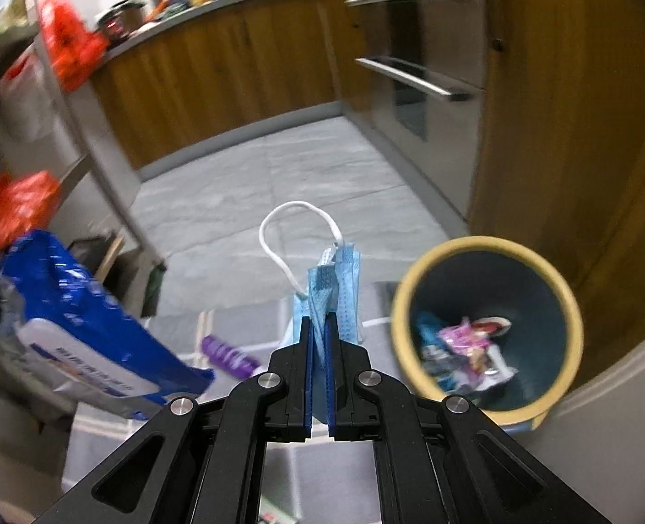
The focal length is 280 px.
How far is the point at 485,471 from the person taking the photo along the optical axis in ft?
0.144

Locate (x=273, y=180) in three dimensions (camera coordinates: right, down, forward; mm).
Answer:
(-194, -321, 1063)

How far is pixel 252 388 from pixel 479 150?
546 millimetres

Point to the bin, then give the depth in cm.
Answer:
(411, 346), 28.7 cm

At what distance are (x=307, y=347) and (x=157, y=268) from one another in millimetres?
908

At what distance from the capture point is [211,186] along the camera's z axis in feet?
3.728

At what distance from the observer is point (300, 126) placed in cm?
138.3

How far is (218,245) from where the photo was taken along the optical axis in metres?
0.863

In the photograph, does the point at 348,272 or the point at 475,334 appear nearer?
the point at 348,272

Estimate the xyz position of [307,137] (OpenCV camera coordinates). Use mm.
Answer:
(-73, -599, 1269)

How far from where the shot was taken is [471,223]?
1.855ft

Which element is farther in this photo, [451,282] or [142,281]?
[142,281]

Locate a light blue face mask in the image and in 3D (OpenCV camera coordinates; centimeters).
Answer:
[335, 282], at (0.6, 1.0, 13.0)

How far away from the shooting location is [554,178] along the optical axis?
0.286 meters

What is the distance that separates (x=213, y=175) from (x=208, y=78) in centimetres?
50.5

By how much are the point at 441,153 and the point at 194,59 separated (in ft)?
3.900

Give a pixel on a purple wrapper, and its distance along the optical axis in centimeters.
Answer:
[227, 355], 32.3 centimeters

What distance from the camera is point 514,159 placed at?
36.0 centimetres

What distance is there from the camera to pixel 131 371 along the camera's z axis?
4.88 inches

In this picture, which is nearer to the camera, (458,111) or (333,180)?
(458,111)
